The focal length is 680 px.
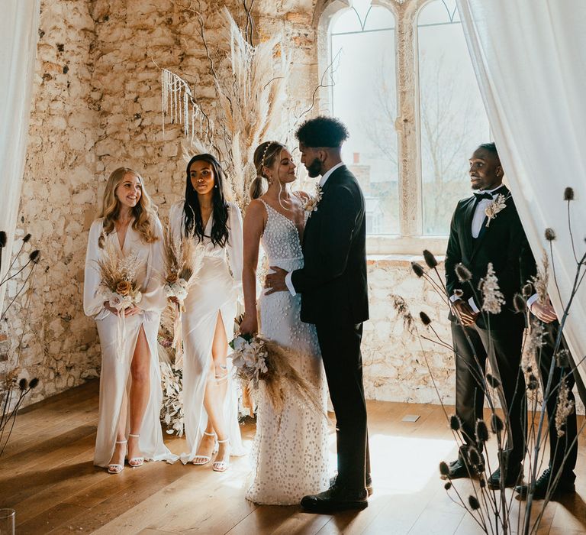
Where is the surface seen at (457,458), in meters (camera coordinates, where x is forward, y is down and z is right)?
(3.88, 1.08, 0.93)

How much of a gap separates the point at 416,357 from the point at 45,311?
3037 millimetres

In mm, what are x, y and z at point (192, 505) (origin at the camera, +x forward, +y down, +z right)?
(3424, 1190, -502)

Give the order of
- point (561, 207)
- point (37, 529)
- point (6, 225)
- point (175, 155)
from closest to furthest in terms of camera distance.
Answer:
1. point (561, 207)
2. point (6, 225)
3. point (37, 529)
4. point (175, 155)

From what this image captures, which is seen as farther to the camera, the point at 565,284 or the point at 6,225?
the point at 6,225

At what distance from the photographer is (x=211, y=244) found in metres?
4.11

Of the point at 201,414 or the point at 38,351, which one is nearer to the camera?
the point at 201,414

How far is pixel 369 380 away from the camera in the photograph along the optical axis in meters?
5.42

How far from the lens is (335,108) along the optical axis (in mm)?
5809

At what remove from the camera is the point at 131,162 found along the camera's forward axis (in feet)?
20.5

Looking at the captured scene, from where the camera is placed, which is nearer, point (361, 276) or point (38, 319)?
point (361, 276)

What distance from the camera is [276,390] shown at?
10.7 ft

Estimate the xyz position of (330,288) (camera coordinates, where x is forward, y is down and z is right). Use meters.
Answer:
(3.20, 0.10, 0.17)

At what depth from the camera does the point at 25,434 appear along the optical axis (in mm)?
4680

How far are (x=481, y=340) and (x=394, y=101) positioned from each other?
271cm

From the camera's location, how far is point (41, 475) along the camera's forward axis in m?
3.91

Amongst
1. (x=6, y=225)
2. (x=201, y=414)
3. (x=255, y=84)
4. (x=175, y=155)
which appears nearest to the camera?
(x=6, y=225)

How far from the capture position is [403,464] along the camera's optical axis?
13.0 ft

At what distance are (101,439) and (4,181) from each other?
2.17m

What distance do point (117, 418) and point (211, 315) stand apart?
2.69 ft

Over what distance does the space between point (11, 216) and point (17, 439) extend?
8.94 ft

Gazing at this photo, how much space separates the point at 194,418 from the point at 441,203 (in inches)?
106

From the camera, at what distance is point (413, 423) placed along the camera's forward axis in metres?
4.77
